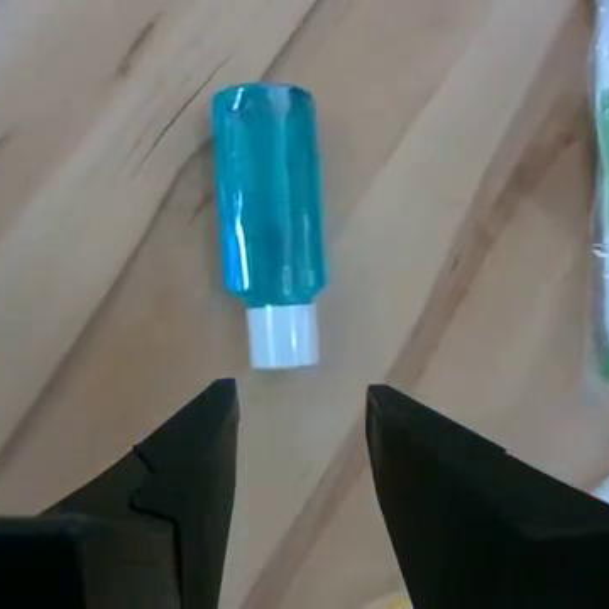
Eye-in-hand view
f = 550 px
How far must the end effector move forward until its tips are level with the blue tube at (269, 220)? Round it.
3in
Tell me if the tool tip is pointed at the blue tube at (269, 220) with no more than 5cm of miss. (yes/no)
yes
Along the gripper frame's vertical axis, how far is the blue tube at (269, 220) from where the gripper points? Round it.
1in up
